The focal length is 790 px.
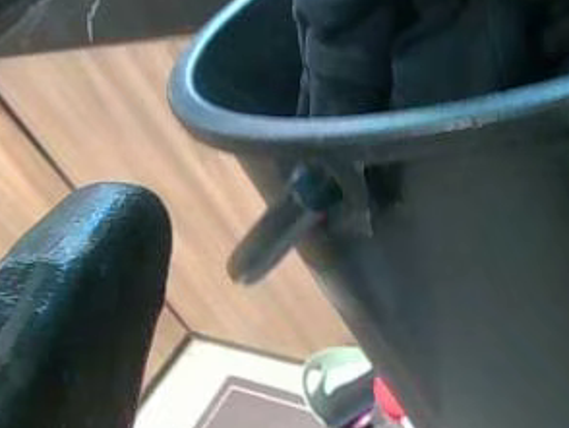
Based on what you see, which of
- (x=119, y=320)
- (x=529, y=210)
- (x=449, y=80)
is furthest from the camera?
(x=449, y=80)

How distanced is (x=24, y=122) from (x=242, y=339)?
582mm

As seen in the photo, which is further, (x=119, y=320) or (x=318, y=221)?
(x=318, y=221)

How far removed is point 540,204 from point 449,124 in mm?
28

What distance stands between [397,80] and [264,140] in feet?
0.234

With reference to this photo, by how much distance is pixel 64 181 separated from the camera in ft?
4.763

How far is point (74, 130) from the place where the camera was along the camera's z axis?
1270 mm

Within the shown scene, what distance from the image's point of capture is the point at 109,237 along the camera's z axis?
0.282 ft

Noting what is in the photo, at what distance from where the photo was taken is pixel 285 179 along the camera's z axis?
183 millimetres

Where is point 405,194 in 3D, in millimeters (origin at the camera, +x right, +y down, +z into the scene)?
(27, -4, 173)

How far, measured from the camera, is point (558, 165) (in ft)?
0.487

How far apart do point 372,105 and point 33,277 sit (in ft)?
0.595

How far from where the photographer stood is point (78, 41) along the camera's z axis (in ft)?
3.284

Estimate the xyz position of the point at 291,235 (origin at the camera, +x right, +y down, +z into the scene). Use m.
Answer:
(0.002, 0.005, 0.183)

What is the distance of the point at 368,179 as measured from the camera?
16.8 cm

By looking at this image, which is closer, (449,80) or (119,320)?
(119,320)

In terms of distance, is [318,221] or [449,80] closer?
[318,221]

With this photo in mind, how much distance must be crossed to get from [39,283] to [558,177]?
10.9 centimetres

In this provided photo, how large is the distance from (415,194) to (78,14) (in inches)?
34.30

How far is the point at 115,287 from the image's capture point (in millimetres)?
83

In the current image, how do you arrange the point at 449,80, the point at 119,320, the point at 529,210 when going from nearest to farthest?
the point at 119,320 → the point at 529,210 → the point at 449,80

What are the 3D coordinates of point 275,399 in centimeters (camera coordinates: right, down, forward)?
(-1.2, 33.1, 145.7)

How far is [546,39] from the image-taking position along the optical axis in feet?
0.660
